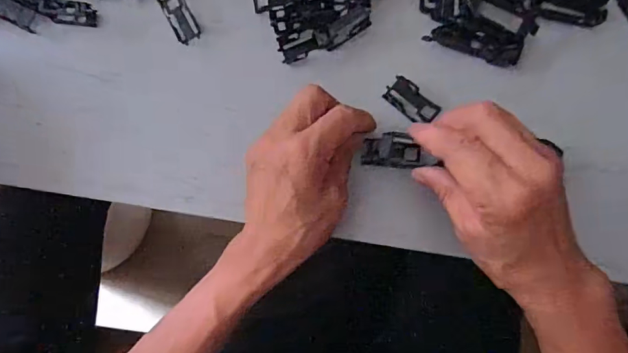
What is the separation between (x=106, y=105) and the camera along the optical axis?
0.355 metres

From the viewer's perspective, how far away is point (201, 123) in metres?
0.353

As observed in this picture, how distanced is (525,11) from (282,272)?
252 mm

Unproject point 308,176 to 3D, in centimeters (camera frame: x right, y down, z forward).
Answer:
(-0.5, 0.1, 27.9)

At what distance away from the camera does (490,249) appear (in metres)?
0.274

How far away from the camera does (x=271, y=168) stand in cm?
28.7

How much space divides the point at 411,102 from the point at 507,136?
0.088 metres

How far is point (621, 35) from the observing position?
1.168ft

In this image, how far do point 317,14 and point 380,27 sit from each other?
0.048 metres

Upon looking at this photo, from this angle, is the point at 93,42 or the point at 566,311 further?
the point at 93,42

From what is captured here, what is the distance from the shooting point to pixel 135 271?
2.861ft

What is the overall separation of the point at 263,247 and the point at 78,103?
20.1 centimetres

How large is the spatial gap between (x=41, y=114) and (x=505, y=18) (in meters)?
0.362

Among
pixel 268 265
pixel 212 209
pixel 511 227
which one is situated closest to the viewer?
pixel 511 227

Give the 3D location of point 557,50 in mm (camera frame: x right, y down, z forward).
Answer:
(172, -88, 352)

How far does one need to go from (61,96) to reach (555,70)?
14.94 inches

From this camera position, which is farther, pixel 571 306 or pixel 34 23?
pixel 34 23

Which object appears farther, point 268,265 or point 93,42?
point 93,42

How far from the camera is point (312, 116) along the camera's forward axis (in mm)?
300

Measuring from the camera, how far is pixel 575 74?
1.150ft

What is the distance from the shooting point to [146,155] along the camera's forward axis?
35.2 centimetres

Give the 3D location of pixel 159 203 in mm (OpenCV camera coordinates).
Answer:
(-123, 22, 344)

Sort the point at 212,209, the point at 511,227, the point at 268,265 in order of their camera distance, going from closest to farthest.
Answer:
1. the point at 511,227
2. the point at 268,265
3. the point at 212,209
